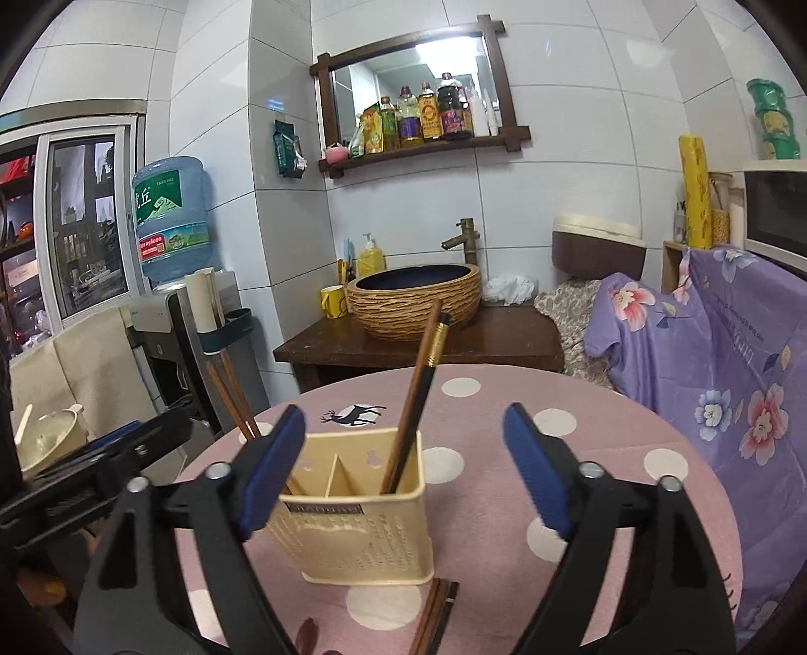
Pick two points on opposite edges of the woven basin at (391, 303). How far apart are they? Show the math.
Real size ≈ 34.8 cm
Opposite edges: (350, 308), (480, 297)
Apparent size = sqrt((480 - 350)^2 + (308 - 297)^2) = 130 px
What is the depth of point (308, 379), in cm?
89.4
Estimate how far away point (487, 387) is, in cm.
54.4
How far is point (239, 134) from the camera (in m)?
0.726
